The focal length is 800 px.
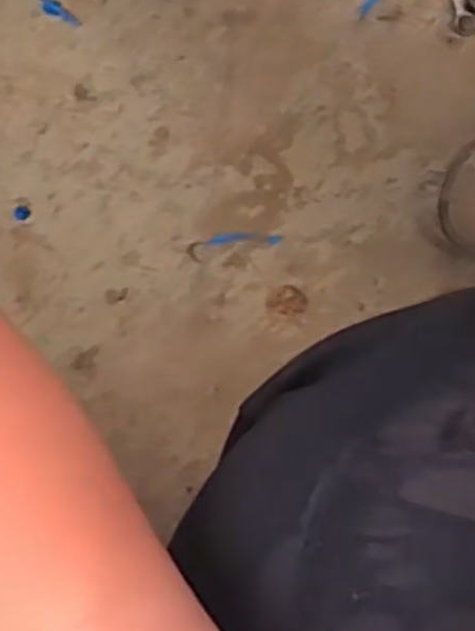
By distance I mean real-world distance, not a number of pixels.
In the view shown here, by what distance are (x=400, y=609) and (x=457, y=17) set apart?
52.2 cm

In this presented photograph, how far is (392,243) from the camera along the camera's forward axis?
65.8cm

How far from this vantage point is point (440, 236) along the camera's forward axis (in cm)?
64.4

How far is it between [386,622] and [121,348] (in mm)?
493

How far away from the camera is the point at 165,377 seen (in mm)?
704

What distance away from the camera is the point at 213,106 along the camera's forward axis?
2.118ft

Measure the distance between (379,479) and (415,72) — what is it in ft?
1.61

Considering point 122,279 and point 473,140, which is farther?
point 122,279

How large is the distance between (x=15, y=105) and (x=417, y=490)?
1.727ft

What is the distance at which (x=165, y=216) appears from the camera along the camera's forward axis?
66.0 centimetres

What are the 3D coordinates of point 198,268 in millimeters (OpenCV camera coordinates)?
(-30, -41, 673)

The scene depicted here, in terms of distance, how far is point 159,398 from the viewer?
708 mm

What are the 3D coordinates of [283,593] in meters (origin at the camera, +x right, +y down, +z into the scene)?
(0.015, 0.076, 0.242)

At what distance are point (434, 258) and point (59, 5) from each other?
0.37m

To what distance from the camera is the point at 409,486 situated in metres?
0.21

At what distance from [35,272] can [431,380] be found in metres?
0.51

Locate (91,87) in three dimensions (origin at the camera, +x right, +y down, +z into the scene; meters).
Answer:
(-0.116, -0.184, 0.639)

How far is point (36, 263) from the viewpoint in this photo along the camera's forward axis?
676 mm

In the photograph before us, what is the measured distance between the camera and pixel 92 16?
624 mm
